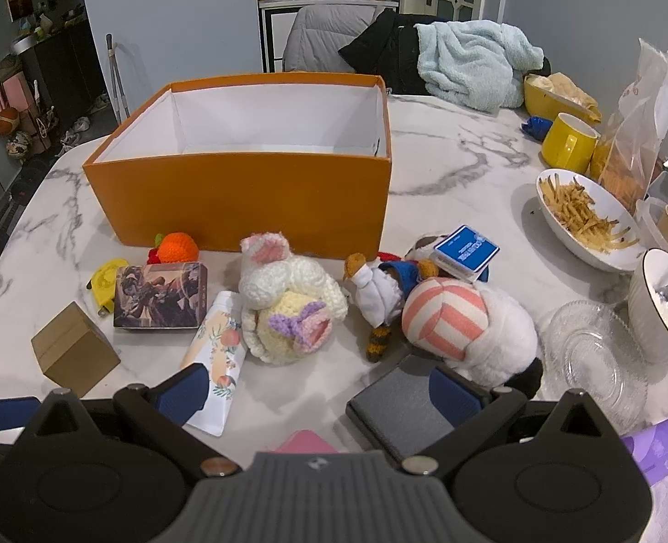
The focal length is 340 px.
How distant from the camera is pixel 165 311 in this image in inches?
10.34

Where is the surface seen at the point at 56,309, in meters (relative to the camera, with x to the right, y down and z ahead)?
(-0.307, 0.038, 0.287)

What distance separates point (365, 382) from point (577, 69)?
37.75 inches

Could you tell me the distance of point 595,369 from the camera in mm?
258

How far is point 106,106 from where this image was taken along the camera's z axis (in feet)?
8.16

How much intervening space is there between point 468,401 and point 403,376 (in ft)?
0.43

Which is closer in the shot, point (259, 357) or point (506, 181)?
point (259, 357)

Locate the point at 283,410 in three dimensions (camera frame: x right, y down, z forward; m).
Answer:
(-0.037, 0.105, 0.242)

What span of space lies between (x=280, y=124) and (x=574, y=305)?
0.43 metres

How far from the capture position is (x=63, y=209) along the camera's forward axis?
396 mm

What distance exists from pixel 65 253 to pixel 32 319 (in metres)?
0.10

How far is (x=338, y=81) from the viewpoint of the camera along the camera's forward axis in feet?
1.26

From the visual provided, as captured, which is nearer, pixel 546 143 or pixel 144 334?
pixel 144 334

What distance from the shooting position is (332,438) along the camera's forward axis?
23.0 centimetres

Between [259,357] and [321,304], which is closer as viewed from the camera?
[321,304]

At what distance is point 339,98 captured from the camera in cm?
39.9

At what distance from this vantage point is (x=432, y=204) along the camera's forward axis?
0.40m

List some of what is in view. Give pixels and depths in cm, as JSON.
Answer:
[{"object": "white marble table", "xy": [455, 160], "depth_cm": 46.5}, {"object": "open-topped orange cardboard box", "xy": [253, 197], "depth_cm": 27.6}]
